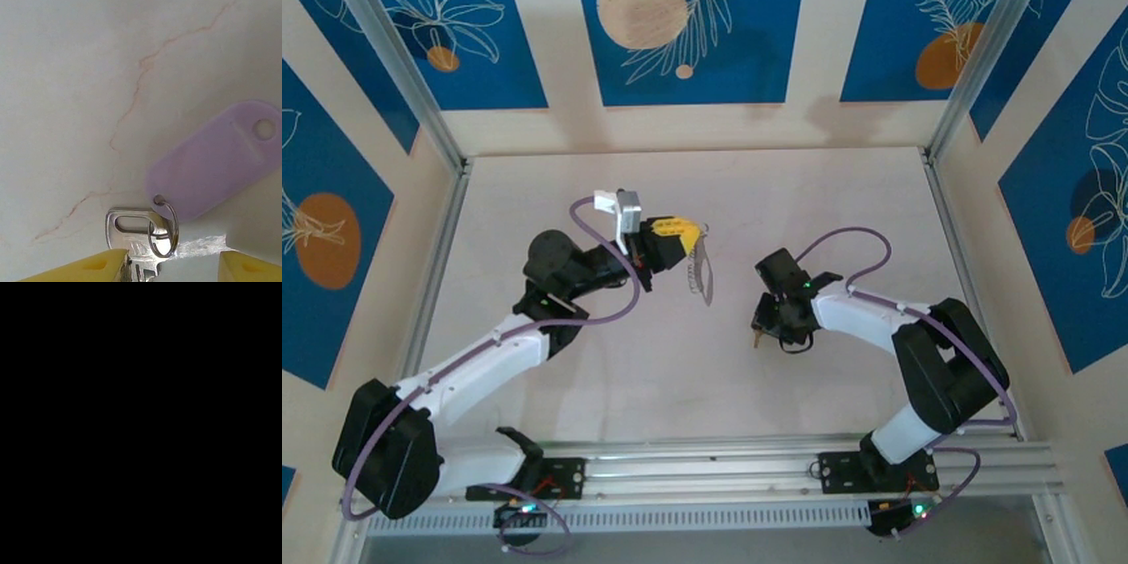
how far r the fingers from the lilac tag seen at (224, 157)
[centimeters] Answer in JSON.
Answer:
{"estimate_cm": 3.6}
